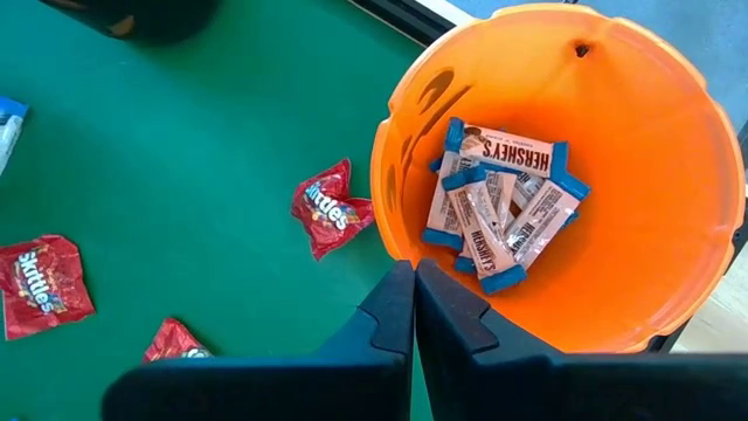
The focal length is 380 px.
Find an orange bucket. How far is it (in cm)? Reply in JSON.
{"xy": [552, 71], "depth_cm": 23.4}
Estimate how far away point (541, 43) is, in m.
0.21
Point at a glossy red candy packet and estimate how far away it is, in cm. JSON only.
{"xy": [44, 294], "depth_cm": 32.4}
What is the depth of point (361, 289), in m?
0.32
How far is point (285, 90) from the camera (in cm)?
33.5
